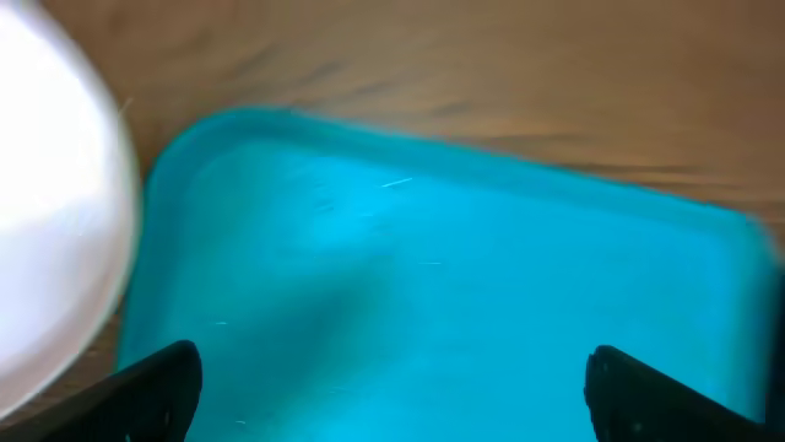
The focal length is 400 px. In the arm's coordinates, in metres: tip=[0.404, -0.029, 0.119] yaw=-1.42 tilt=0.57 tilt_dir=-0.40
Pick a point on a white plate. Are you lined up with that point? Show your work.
White plate: pixel (69, 210)
Going straight down, the gripper lands at: (319, 288)
Gap right in the image: about -0.111 m
Gap up in the image: about 0.038 m
Image right, in the arm's axes = (cos(yaw), sin(yaw)) = (cos(-1.42), sin(-1.42)) = (0.150, -0.989)
Image up, in the arm's axes = (-sin(yaw), cos(yaw)) = (0.989, 0.150)
Move = gap right * image right + gap up * image up = -0.111 * (0.150, -0.989) + 0.038 * (0.989, 0.150) = (0.021, 0.115) m
Target = tip + move = (0.404, -0.029) + (0.021, 0.115) = (0.425, 0.086) m
Length of the move = sqrt(0.021^2 + 0.115^2) = 0.117 m
Lined up (within 0.02 m)? 0.117 >= 0.02, so no
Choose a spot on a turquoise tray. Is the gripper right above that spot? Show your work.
Turquoise tray: pixel (396, 276)
Going straight down, the gripper lands at: (319, 288)
Gap right in the image: about 0.043 m
Gap up in the image: about 0.005 m
Image right, in the arm's axes = (cos(yaw), sin(yaw)) = (cos(-1.42), sin(-1.42)) = (0.150, -0.989)
Image up, in the arm's axes = (-sin(yaw), cos(yaw)) = (0.989, 0.150)
Move = gap right * image right + gap up * image up = 0.043 * (0.150, -0.989) + 0.005 * (0.989, 0.150) = (0.011, -0.042) m
Target = tip + move = (0.404, -0.029) + (0.011, -0.042) = (0.415, -0.071) m
Length of the move = sqrt(0.011^2 + (-0.042)^2) = 0.043 m
Lined up (within 0.02 m)? 0.043 >= 0.02, so no
